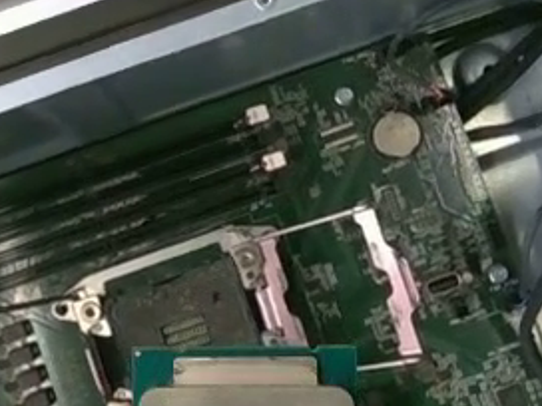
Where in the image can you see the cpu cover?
(393, 293)

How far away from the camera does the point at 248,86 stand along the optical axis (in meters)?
0.339

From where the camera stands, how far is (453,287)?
33.5 centimetres

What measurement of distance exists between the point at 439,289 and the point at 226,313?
0.089m

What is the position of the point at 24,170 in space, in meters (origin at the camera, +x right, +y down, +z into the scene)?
(-0.107, -0.014, 0.336)

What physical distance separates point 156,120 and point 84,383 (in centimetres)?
11.7

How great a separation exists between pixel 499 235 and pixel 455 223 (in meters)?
0.018

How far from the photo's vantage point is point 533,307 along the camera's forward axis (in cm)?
32.0

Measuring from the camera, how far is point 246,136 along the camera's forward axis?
338 millimetres

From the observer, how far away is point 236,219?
13.46 inches

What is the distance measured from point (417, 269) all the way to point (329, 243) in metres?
0.039

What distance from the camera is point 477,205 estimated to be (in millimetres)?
350

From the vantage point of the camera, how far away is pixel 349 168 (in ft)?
1.137

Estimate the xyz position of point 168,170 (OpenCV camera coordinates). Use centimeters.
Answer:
(-4.5, -1.4, 33.9)

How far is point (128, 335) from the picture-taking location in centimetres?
33.4
